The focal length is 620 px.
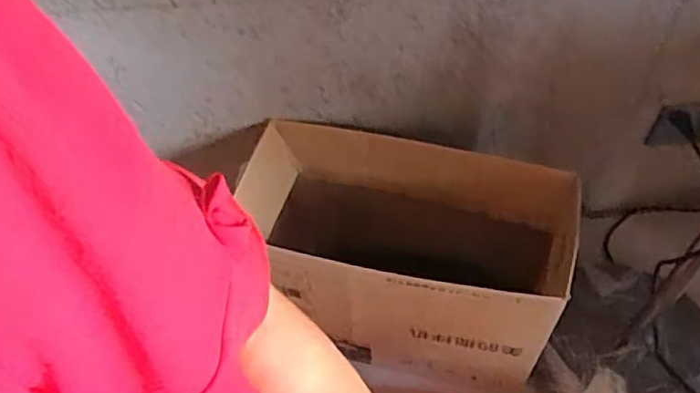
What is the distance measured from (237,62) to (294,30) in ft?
0.280

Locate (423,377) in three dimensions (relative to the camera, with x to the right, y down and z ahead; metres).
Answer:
(0.117, 0.284, 0.948)

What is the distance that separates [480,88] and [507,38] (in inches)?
3.08

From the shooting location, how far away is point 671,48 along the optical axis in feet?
2.710

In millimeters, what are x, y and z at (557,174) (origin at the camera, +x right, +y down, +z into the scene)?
(270, -28, 792)

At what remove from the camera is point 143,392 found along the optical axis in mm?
261

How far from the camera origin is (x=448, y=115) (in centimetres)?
87.1

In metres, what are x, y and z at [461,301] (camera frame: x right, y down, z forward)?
(0.135, 0.127, 0.733)

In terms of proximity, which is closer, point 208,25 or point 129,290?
point 129,290

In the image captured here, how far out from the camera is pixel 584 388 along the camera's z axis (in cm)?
88.9

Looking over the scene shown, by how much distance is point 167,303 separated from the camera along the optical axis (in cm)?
22.3

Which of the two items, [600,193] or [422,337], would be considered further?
[600,193]

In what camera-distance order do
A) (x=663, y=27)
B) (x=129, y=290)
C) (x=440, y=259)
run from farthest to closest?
(x=440, y=259)
(x=663, y=27)
(x=129, y=290)

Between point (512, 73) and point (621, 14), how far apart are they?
15.2 centimetres

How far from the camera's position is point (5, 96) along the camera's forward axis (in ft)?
0.503

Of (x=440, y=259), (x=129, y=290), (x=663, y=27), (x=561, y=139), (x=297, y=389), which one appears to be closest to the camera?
(x=129, y=290)

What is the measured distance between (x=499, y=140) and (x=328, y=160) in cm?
25.5

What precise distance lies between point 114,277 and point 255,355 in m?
0.144

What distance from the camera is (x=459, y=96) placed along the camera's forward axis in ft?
2.807

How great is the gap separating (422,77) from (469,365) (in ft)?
1.375

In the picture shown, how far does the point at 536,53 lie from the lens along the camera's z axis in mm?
820

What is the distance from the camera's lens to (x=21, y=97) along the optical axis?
156 millimetres

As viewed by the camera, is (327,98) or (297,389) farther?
(327,98)
